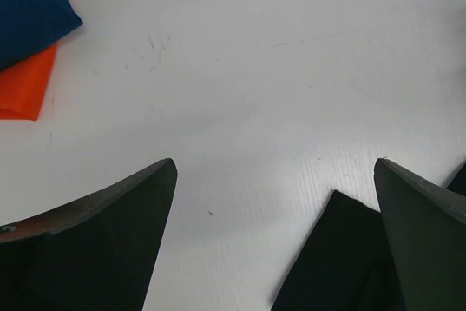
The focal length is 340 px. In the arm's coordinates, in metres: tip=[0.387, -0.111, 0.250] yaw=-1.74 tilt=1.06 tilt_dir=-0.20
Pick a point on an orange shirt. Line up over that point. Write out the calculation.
Orange shirt: at (32, 80)
Where the gripper would land: (262, 178)
Gap right in the image ≈ -0.248 m
Gap up in the image ≈ 0.102 m
Image right, in the arm's axes = (cos(yaw), sin(yaw)) = (cos(-1.74), sin(-1.74)) = (-0.168, -0.986)
Image up, in the arm's axes = (-sin(yaw), cos(yaw)) = (0.986, -0.168)
Move = gap right × image right + gap up × image up = -0.248 × (-0.168, -0.986) + 0.102 × (0.986, -0.168) = (0.142, 0.227) m
Target = tip + move = (0.387, -0.111) + (0.142, 0.227) = (0.529, 0.116) m
Distance to move = √(0.142² + 0.227²) = 0.268 m
Lined up to begin with (within 0.02 m)? 0.268 ≥ 0.02, so no
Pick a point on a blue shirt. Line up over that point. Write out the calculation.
Blue shirt: at (23, 1)
Where the gripper would land: (262, 178)
Gap right in the image ≈ -0.237 m
Gap up in the image ≈ 0.169 m
Image right, in the arm's axes = (cos(yaw), sin(yaw)) = (cos(-1.74), sin(-1.74)) = (-0.168, -0.986)
Image up, in the arm's axes = (-sin(yaw), cos(yaw)) = (0.986, -0.168)
Move = gap right × image right + gap up × image up = -0.237 × (-0.168, -0.986) + 0.169 × (0.986, -0.168) = (0.206, 0.205) m
Target = tip + move = (0.387, -0.111) + (0.206, 0.205) = (0.593, 0.094) m
Distance to move = √(0.206² + 0.205²) = 0.291 m
Lined up to begin with (within 0.02 m)? 0.291 ≥ 0.02, so no
